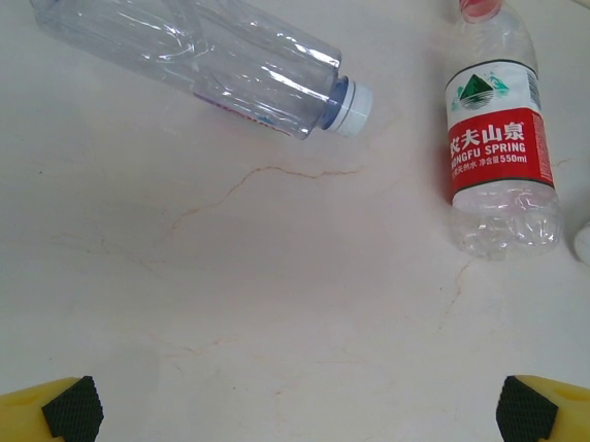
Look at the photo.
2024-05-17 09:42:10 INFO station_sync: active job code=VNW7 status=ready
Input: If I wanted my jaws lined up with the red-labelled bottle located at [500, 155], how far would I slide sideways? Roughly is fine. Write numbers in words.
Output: Thirteen centimetres right.
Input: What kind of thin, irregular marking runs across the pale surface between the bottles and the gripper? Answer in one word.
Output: Veins
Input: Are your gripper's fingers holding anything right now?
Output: No, there is nothing between your gripper's fingers.
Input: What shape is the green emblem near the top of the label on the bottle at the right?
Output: It is roughly triangular, like a mountain peak.
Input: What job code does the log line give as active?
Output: VNW7
